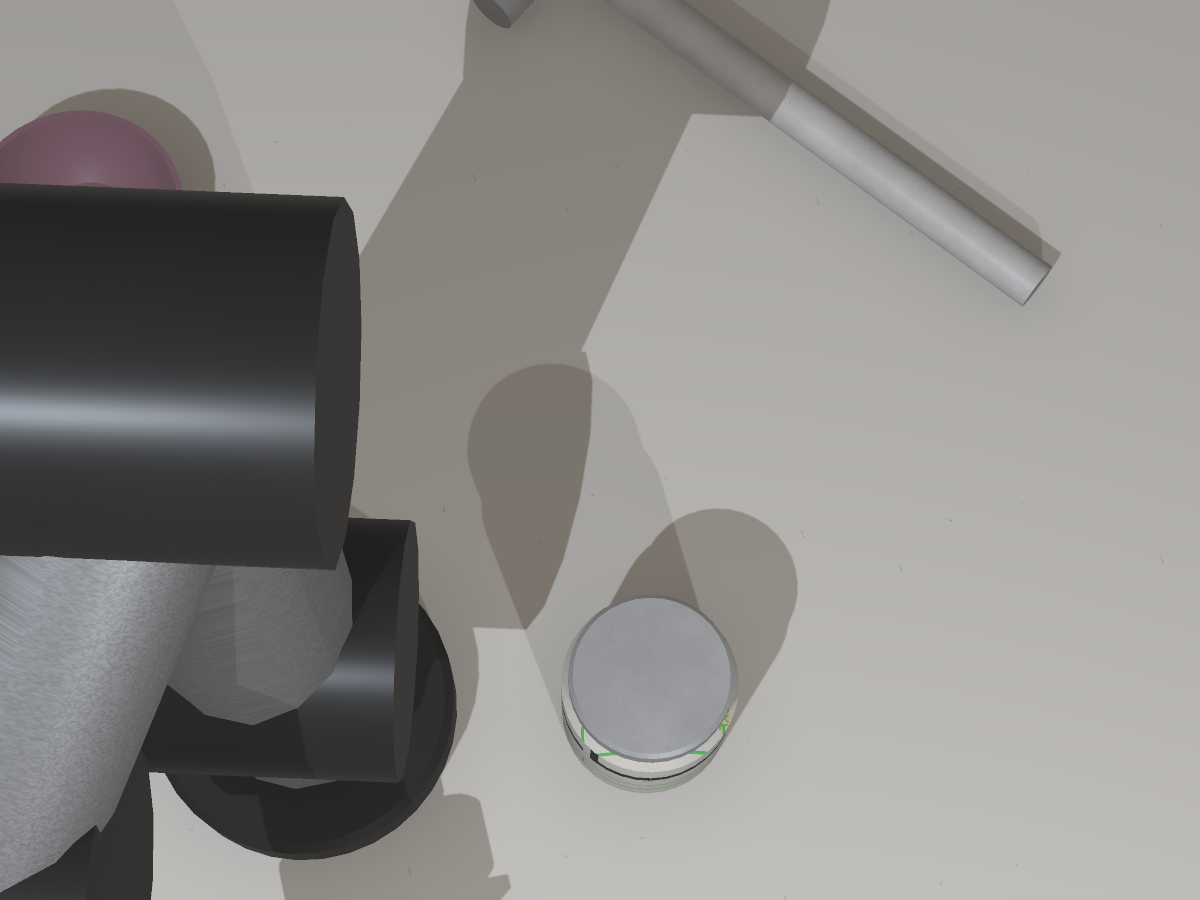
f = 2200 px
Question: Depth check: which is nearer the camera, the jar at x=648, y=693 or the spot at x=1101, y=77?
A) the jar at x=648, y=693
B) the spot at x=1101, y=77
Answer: A)

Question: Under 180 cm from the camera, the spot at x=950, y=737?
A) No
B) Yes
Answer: B)

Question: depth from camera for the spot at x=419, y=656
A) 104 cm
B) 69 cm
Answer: A)

